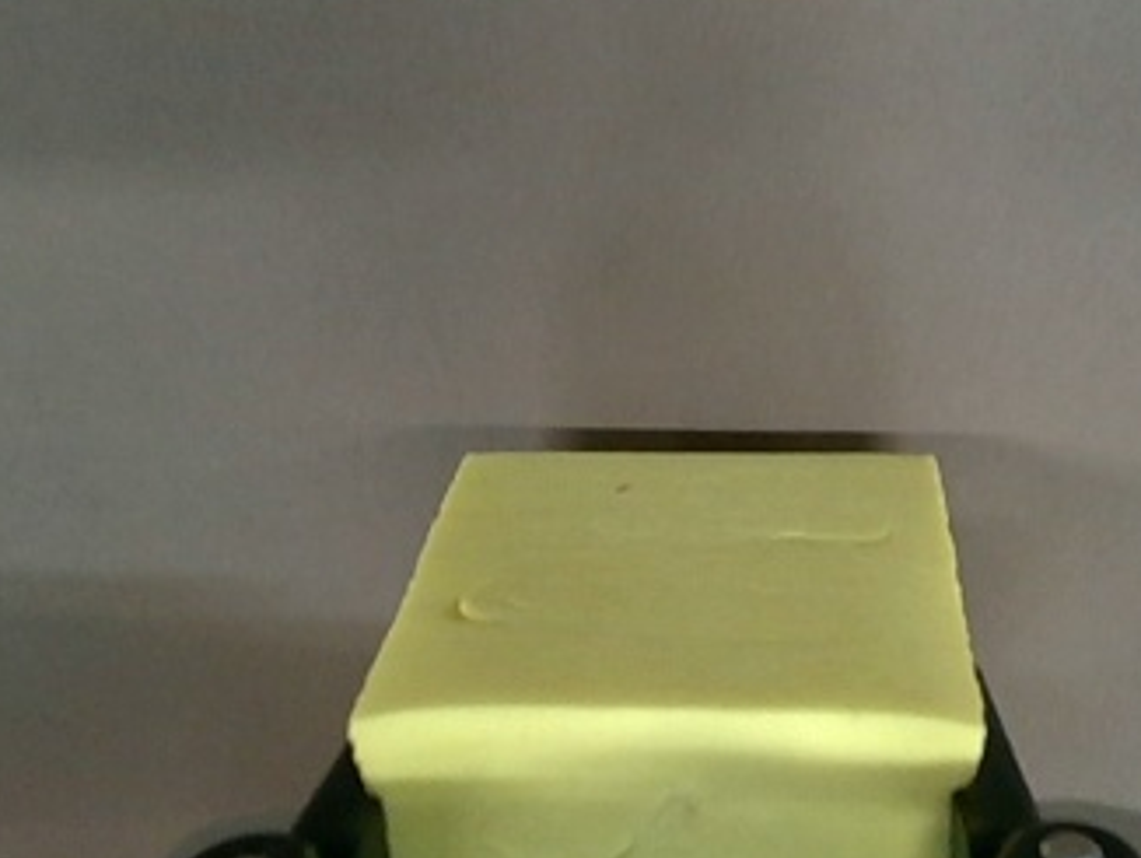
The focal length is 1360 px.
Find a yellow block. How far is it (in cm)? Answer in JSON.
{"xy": [670, 716], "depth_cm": 12.1}
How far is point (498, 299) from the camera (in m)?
0.190
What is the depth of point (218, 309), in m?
0.193
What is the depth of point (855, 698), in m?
0.124
